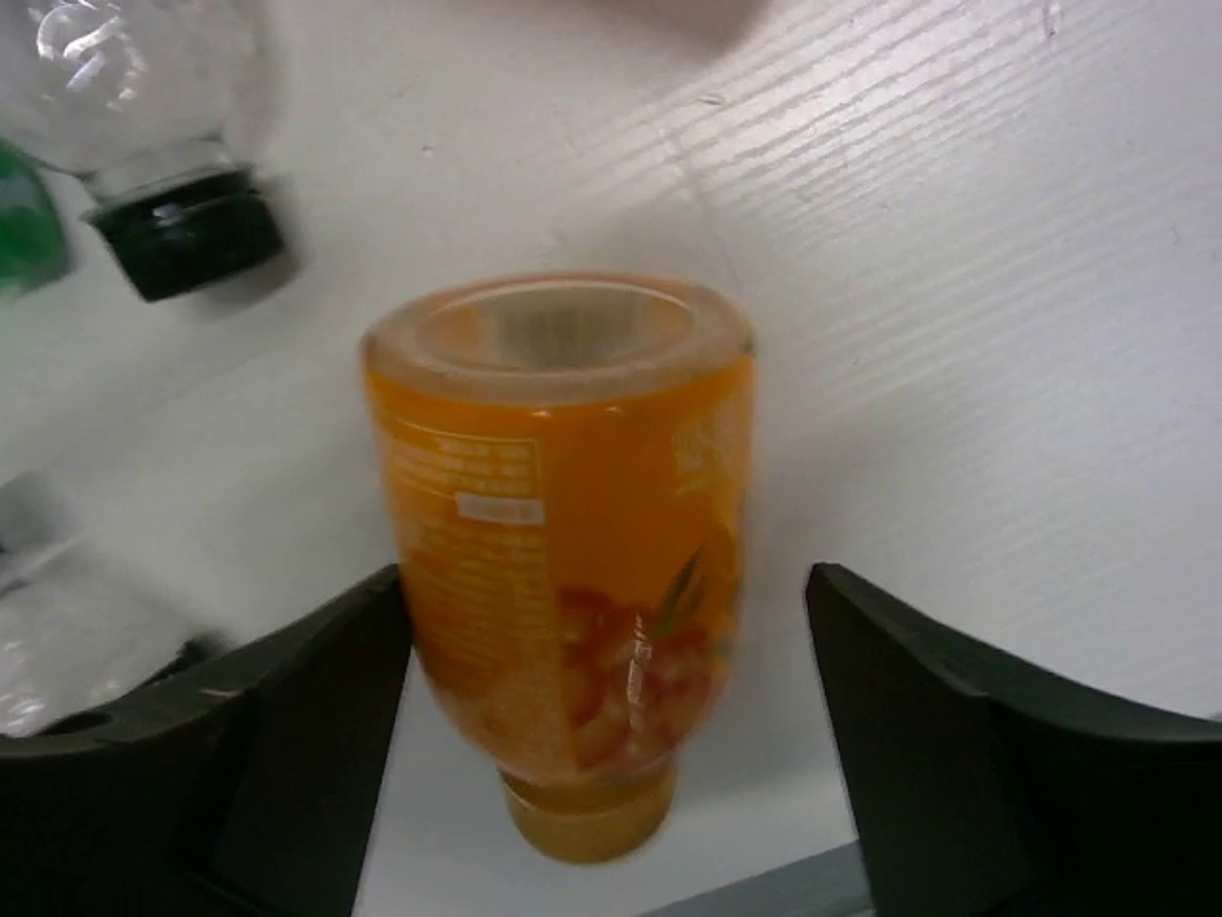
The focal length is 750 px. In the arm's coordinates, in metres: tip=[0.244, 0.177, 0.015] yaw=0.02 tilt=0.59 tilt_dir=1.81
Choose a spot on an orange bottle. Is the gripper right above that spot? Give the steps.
Orange bottle: at (562, 415)
Spot straight below the gripper: (610, 581)
Error right in the picture ≈ 0.000 m
Error up in the picture ≈ 0.041 m
Picture right, in the arm's axes = (cos(yaw), sin(yaw)) = (cos(0.02), sin(0.02)) = (1.000, 0.020)
Picture up, in the arm's axes = (-sin(yaw), cos(yaw)) = (-0.020, 1.000)
Move = error right × picture right + error up × picture up = 0.000 × (1.000, 0.020) + 0.041 × (-0.020, 1.000) = (-0.001, 0.041) m
Target = tip + move = (0.244, 0.177) + (-0.001, 0.041) = (0.243, 0.218) m
Length of the move = √((-0.001)² + 0.041²) = 0.041 m
Lined up (within 0.02 m)? 0.041 ≥ 0.02, so no
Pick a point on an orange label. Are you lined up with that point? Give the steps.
Orange label: at (569, 553)
Spot straight below the gripper: (610, 581)
Error right in the picture ≈ 0.000 m
Error up in the picture ≈ 0.021 m
Picture right, in the arm's axes = (cos(yaw), sin(yaw)) = (cos(0.02), sin(0.02)) = (1.000, 0.020)
Picture up, in the arm's axes = (-sin(yaw), cos(yaw)) = (-0.020, 1.000)
Move = error right × picture right + error up × picture up = 0.000 × (1.000, 0.020) + 0.021 × (-0.020, 1.000) = (0.000, 0.021) m
Target = tip + move = (0.244, 0.177) + (0.000, 0.021) = (0.244, 0.198) m
Length of the move = √(0.000² + 0.021²) = 0.021 m
Lined up (within 0.02 m)? 0.021 ≥ 0.02, so no
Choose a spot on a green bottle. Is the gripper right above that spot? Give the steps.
Green bottle: at (35, 258)
Spot straight below the gripper: (610, 581)
Error right in the picture ≈ -0.125 m
Error up in the picture ≈ 0.063 m
Picture right, in the arm's axes = (cos(yaw), sin(yaw)) = (cos(0.02), sin(0.02)) = (1.000, 0.020)
Picture up, in the arm's axes = (-sin(yaw), cos(yaw)) = (-0.020, 1.000)
Move = error right × picture right + error up × picture up = -0.125 × (1.000, 0.020) + 0.063 × (-0.020, 1.000) = (-0.126, 0.060) m
Target = tip + move = (0.244, 0.177) + (-0.126, 0.060) = (0.118, 0.237) m
Length of the move = √((-0.126)² + 0.060²) = 0.140 m
Lined up (within 0.02 m)? 0.140 ≥ 0.02, so no
